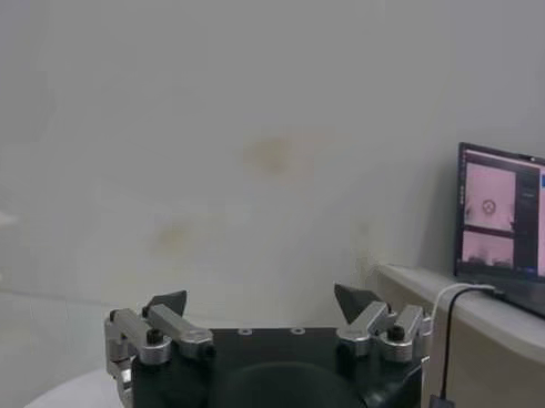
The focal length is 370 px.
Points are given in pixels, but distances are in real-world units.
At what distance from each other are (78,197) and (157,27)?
12.75 inches

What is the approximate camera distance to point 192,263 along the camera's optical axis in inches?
26.15

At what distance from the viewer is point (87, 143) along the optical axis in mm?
609

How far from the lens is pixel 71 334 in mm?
509

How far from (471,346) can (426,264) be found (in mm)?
316

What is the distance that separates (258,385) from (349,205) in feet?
2.013

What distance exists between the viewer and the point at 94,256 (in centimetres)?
62.5

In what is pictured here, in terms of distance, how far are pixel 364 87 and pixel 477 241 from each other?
1.172ft

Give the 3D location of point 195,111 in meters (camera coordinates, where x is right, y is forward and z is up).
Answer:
(-0.136, 0.640, 0.163)

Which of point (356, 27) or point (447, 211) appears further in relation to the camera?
point (447, 211)

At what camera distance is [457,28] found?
2.408 ft

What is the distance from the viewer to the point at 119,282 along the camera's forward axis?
0.638 meters

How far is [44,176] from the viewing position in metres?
0.599

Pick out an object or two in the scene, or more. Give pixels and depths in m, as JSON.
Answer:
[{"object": "laptop", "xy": [530, 230], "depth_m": 0.741}]

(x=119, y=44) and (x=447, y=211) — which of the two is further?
(x=447, y=211)

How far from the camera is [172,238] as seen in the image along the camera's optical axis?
65.2 centimetres

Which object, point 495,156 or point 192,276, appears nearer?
point 192,276

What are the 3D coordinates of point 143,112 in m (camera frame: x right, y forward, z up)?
(-0.224, 0.622, 0.159)
